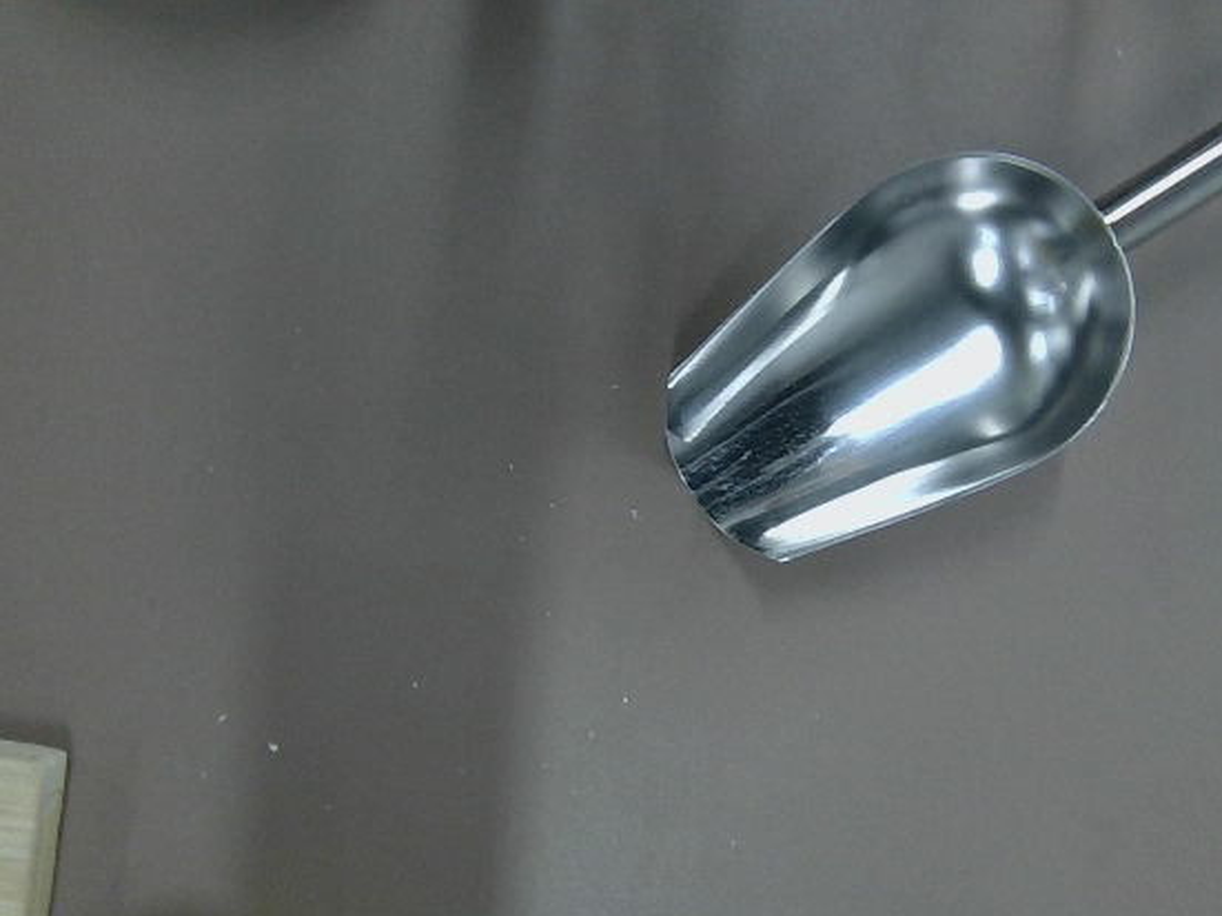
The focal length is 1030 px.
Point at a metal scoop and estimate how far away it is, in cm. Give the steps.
Location: (908, 411)
Endpoints: (956, 157), (1120, 375)
Apparent size = √((1120 - 956)² + (375 - 157)²) = 273 px
Real size ≈ 8.2 cm
Distance from the camera = focal length × real size / apparent size = 1030 × 8.2 / 273 = 30.9 cm
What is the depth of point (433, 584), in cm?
34.5
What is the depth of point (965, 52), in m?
0.34
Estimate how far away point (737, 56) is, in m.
0.34
